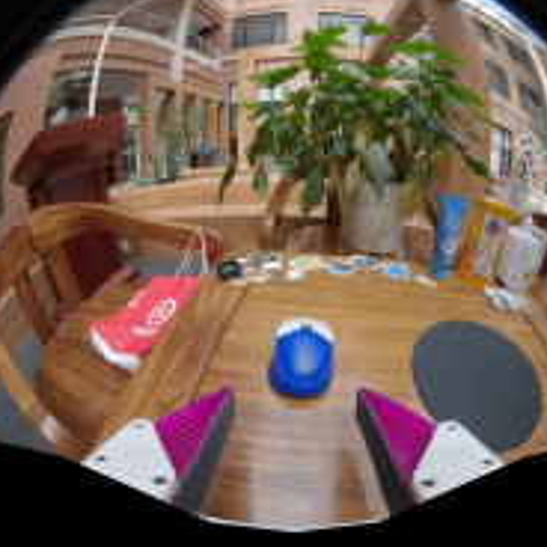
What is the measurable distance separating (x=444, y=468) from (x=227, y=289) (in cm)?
37.2

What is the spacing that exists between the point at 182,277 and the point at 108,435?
49.8 centimetres

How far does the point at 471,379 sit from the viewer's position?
0.215 metres

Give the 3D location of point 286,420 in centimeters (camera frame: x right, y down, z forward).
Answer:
(1.0, 13.0, 20.5)

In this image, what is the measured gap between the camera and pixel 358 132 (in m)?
0.686

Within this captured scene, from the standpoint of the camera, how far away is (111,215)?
693mm

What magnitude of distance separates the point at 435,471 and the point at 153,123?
5770 millimetres

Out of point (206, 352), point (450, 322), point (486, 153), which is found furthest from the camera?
point (486, 153)

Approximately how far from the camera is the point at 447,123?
3.626 feet

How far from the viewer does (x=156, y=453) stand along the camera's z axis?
74 mm

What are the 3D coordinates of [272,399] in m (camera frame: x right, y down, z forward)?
(-0.003, 0.119, 0.227)

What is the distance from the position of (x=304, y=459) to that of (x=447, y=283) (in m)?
0.402

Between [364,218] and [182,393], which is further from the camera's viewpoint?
[364,218]

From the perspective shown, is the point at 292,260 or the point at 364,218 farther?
the point at 364,218

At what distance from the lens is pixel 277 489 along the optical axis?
0.479ft

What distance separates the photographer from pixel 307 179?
2.406ft

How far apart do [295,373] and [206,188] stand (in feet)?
6.407

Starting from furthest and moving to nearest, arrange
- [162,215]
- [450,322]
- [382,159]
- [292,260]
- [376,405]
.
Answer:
[162,215]
[382,159]
[292,260]
[450,322]
[376,405]

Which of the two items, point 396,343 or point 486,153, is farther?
point 486,153

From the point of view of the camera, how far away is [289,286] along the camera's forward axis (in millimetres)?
405

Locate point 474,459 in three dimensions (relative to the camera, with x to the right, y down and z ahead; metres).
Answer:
(0.072, 0.066, 0.052)

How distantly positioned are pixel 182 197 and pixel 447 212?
79.34 inches

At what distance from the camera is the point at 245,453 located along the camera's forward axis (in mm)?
176
